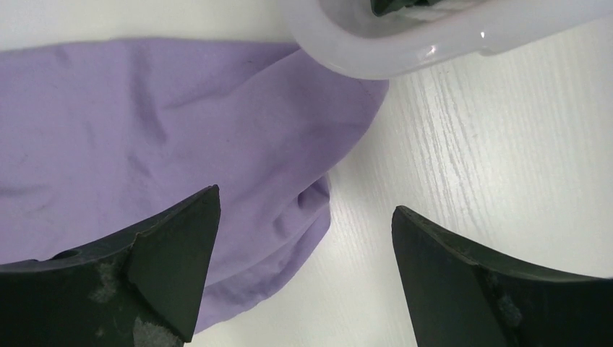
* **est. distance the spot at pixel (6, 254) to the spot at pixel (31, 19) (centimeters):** 22.9
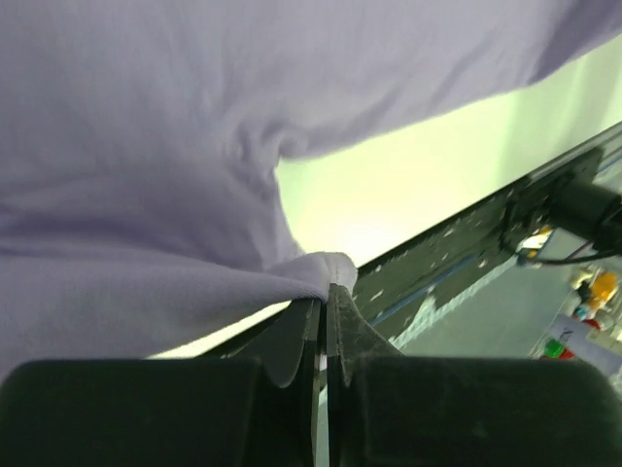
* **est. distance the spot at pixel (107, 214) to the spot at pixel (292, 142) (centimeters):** 9.7
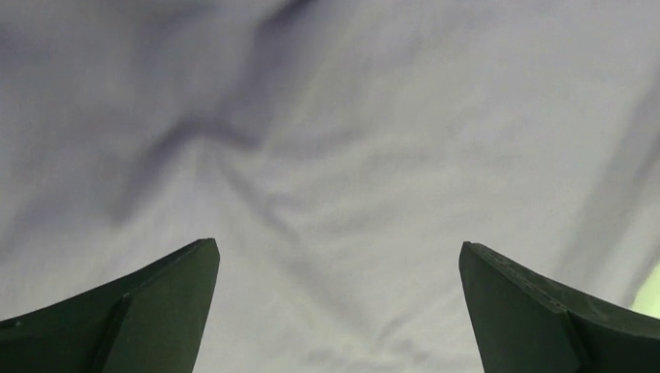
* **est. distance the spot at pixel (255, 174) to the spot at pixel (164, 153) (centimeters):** 4.1
